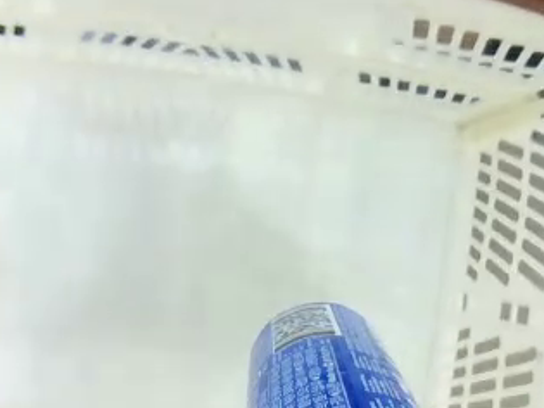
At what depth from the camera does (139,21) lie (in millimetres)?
291

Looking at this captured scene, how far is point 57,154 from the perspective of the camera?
37.0 cm

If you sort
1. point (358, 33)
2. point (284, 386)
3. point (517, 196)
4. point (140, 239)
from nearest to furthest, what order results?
1. point (284, 386)
2. point (358, 33)
3. point (517, 196)
4. point (140, 239)

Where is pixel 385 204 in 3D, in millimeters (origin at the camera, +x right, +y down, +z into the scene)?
(72, 0, 394)

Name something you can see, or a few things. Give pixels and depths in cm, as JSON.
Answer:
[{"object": "empty basket floor", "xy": [149, 256], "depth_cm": 37.3}]

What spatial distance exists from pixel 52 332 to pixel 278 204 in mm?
160

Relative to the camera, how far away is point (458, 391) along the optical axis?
0.355 m

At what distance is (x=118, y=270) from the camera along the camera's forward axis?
0.370 m

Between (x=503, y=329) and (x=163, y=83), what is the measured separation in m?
0.247

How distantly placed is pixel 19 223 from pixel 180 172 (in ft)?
0.342

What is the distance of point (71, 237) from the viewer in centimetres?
36.7

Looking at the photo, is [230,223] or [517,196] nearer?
[517,196]

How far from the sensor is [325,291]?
0.385m

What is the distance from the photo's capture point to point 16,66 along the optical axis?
0.369 meters

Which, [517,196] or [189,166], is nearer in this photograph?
[517,196]

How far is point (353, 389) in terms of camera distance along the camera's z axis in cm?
13.1

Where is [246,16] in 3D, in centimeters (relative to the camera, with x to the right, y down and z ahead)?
(-1.2, -8.3, 26.8)

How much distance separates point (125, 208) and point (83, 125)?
58 mm
